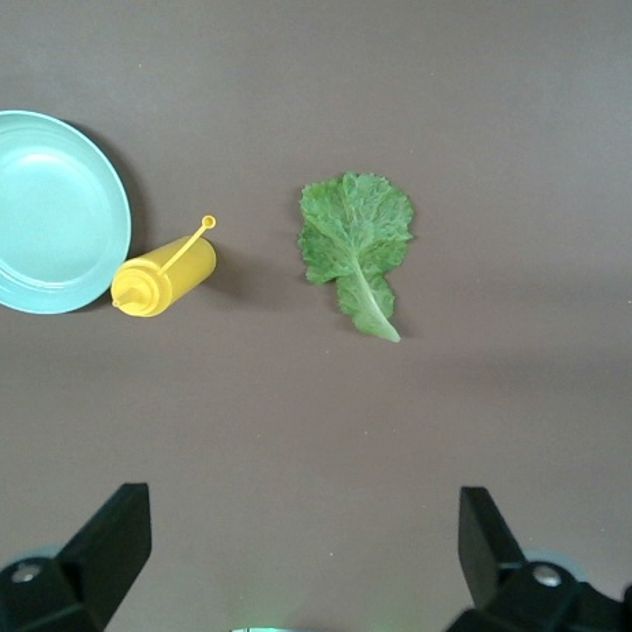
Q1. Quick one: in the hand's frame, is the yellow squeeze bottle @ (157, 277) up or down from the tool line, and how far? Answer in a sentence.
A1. For the arm to point straight at the yellow squeeze bottle @ (157, 277), its up/down shift in the gripper frame is 5.4 centimeters up.

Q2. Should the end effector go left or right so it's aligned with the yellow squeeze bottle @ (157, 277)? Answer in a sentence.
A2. With the gripper as reference, the yellow squeeze bottle @ (157, 277) sits to the left.

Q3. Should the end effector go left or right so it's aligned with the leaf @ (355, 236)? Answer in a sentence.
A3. With the gripper as reference, the leaf @ (355, 236) sits to the right.

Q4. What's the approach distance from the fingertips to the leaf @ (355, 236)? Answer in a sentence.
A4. The approach depth from the fingertips to the leaf @ (355, 236) is about 36.5 centimeters.

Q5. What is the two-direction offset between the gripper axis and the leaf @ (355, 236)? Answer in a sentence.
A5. The sideways and vertical offset from the gripper's axis to the leaf @ (355, 236) is 2.5 centimeters right and 8.6 centimeters up.

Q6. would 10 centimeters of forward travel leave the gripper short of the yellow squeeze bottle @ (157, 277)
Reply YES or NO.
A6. YES

